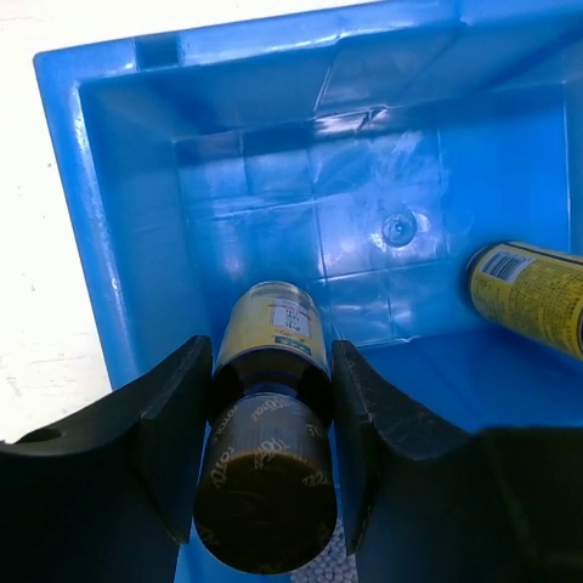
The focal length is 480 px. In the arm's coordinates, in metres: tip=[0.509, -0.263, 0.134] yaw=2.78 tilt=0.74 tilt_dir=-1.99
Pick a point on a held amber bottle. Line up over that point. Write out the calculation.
Held amber bottle: at (264, 486)
Where the gripper would land: (271, 349)
Gap right in the picture ~ -0.002 m
Gap up in the picture ~ -0.015 m
Picture right, in the arm's axes = (cos(yaw), sin(yaw)) = (cos(2.78), sin(2.78)) = (-0.935, 0.354)
Picture up, in the arm's axes = (-sin(yaw), cos(yaw)) = (-0.354, -0.935)
Move = gap right * picture right + gap up * picture up = -0.002 * (-0.935, 0.354) + (-0.015) * (-0.354, -0.935) = (0.007, 0.013) m
New position = tip + move = (0.509, -0.263) + (0.007, 0.013) = (0.516, -0.250) m
Length of the move = sqrt(0.007**2 + 0.013**2) = 0.015 m
Already lined up (within 0.02 m)? 0.015 < 0.02, so yes
